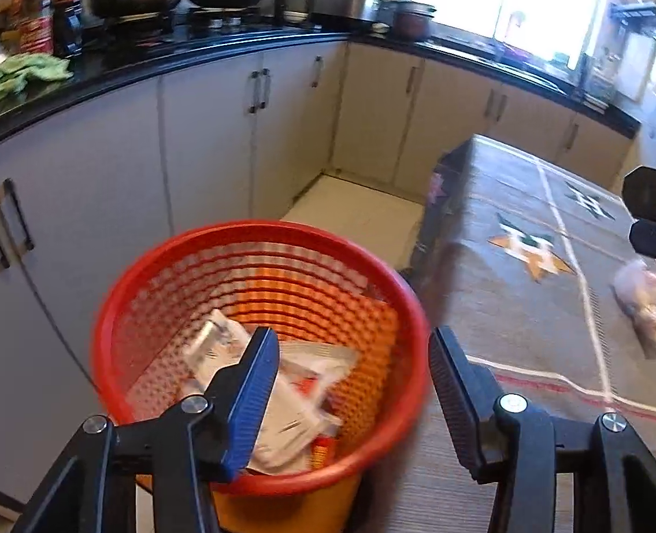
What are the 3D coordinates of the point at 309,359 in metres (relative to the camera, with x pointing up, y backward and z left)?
(-0.075, -0.280, 0.015)

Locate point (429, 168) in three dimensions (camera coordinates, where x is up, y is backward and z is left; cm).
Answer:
(47.8, -164.1, -49.6)

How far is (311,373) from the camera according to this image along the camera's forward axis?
0.890 ft

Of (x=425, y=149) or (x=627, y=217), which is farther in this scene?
(x=425, y=149)

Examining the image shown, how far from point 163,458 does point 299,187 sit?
159.1 centimetres

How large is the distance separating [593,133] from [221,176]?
1563 mm

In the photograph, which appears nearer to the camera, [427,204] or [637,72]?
[427,204]

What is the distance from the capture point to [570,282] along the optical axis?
0.947 ft

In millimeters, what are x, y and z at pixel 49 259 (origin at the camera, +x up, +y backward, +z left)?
(1, -485, 494)

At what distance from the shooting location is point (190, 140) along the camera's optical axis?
0.763 meters

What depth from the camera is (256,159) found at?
3.657 ft

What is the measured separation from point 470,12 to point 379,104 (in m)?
0.922

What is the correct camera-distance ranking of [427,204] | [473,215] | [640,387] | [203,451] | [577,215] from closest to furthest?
1. [203,451]
2. [640,387]
3. [473,215]
4. [577,215]
5. [427,204]

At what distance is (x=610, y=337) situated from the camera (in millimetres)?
238

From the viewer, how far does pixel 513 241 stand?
0.327m

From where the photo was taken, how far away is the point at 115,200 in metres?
0.607

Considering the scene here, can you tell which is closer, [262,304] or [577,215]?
[262,304]

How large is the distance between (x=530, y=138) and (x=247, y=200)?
1254mm

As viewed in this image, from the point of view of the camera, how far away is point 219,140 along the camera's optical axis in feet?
2.867

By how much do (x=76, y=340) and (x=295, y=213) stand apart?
3.693ft

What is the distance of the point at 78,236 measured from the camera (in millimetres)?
542

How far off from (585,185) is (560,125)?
104.2 cm

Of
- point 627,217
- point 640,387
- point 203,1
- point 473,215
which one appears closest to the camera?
point 640,387
